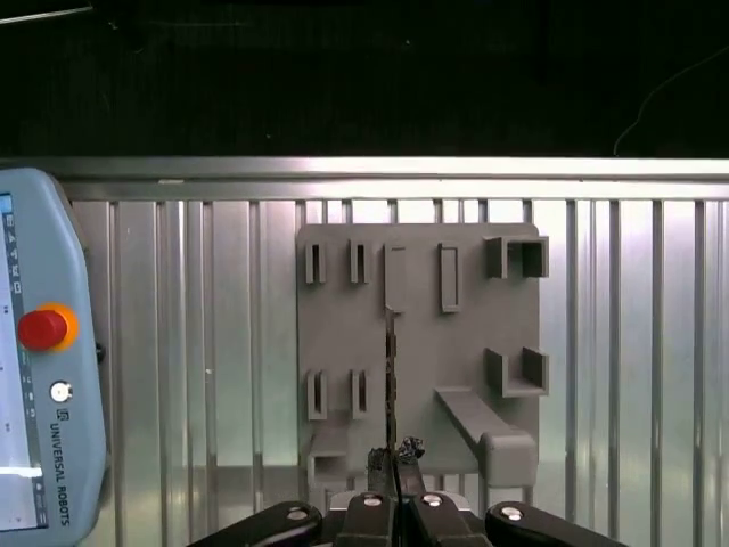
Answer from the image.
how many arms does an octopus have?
an octopus has eight arms.
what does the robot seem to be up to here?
placing or removing a thin part at a grey fixture board
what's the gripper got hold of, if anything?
a thin, dark upright strip
What's the camera depth reading for the red button @ (44,328)?
The red button @ (44,328) sits about 32.1 cm away.
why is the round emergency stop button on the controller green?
it isn't green, the button is red with an orange-yellow ring around it.
